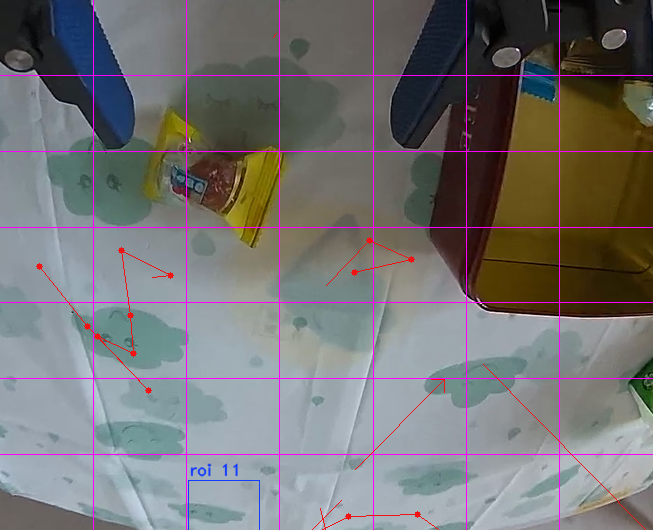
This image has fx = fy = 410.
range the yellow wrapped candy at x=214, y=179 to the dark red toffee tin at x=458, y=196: 95 mm
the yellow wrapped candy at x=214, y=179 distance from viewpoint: 148 mm
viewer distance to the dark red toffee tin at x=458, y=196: 157 mm
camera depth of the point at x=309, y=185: 176 mm
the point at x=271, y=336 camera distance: 213 mm
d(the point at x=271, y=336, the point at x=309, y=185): 84 mm
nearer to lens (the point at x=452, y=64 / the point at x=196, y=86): the point at x=452, y=64
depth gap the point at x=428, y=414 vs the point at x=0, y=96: 118 mm
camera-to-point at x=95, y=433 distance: 251 mm
